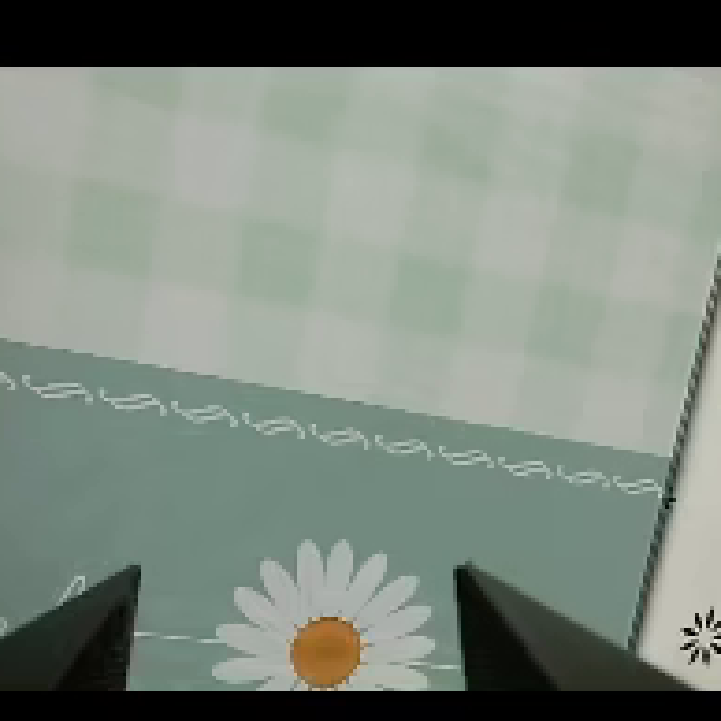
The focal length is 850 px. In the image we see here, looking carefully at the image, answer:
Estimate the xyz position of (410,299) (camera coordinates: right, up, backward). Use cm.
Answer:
(2.5, 3.1, -44.2)

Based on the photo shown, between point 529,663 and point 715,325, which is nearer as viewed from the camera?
point 529,663

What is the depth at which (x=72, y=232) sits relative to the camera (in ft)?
1.28

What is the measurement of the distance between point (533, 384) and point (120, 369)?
217mm

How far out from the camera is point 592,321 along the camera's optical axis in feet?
1.56

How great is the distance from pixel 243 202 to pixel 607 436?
0.777ft

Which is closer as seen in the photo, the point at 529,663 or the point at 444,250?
the point at 529,663

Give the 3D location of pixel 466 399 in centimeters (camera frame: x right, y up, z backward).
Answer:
(5.6, -2.1, -45.7)

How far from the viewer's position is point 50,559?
1.310 ft

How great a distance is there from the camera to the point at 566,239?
465 mm

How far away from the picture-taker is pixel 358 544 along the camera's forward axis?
1.463 feet

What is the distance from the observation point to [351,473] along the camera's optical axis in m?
0.44

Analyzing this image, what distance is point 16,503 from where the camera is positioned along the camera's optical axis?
393mm

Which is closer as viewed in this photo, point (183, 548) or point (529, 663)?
point (529, 663)

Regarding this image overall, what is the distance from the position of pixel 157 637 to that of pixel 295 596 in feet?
0.24

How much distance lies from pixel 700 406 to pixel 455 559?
0.542 ft

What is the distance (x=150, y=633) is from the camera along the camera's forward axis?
41.7cm

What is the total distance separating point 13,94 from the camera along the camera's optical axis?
1.240 ft

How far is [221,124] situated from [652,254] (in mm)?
241

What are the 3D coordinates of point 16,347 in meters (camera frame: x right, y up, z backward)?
(-0.160, 0.006, -0.388)

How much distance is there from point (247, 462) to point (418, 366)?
0.10m
